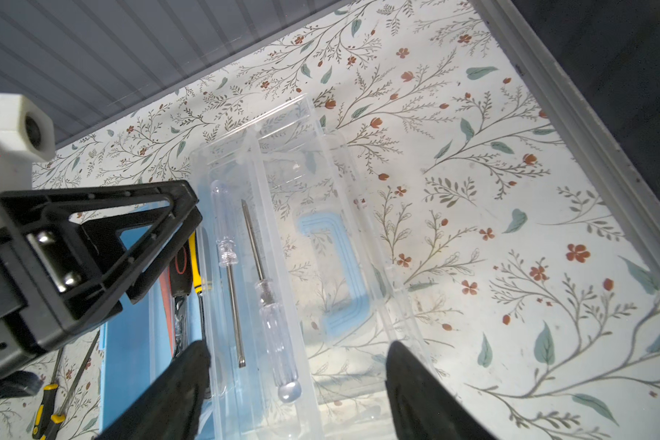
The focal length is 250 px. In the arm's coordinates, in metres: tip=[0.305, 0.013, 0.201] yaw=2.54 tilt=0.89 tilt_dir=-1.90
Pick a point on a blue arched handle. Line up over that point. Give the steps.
Blue arched handle: pixel (348, 261)
Going straight down, the gripper lands at: (351, 331)
Offset right in the image ≈ 0.003 m
Offset up in the image ≈ 0.070 m
Image right, in the arm's axes = (cos(yaw), sin(yaw)) = (cos(2.54), sin(2.54)) = (-0.824, 0.566)
Image up, in the arm's axes = (-sin(yaw), cos(yaw)) = (-0.566, -0.824)
Move = offset right × image right + offset up × image up = 0.003 × (-0.824, 0.566) + 0.070 × (-0.566, -0.824) = (-0.042, -0.056) m
New position = tip + move = (0.305, 0.013) + (-0.042, -0.056) = (0.263, -0.043) m
Length of the move = √((-0.042)² + (-0.056)²) = 0.070 m
Lined up to begin with (within 0.02 m)? 0.070 ≥ 0.02, so no
